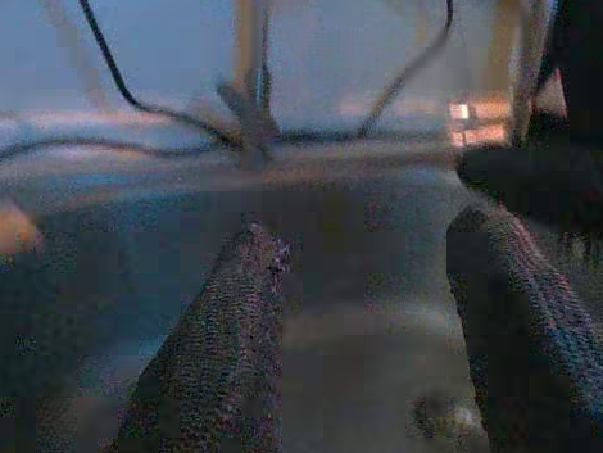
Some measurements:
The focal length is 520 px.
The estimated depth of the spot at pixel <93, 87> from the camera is 46.9 centimeters.
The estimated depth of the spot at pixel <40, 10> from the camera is 43.0 centimeters.
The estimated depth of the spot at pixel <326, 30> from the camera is 53.6 centimeters.
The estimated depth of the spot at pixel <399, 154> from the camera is 56.2 centimeters.
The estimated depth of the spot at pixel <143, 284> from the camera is 44.8 centimeters.
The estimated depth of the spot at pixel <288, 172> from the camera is 49.3 centimeters.
